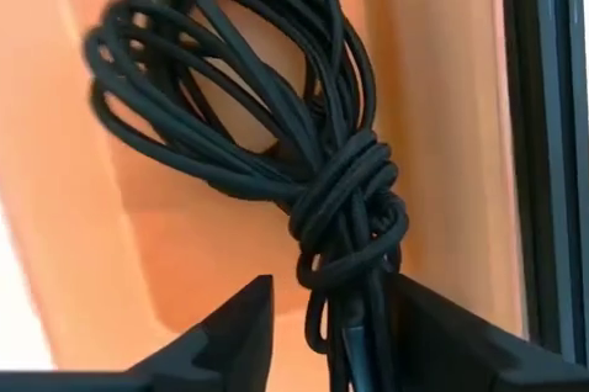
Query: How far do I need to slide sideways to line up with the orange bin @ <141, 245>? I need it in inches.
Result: left: 2.7 in
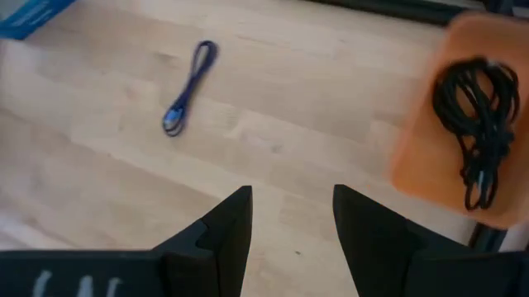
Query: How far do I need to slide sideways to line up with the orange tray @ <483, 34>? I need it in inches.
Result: right: 8.7 in
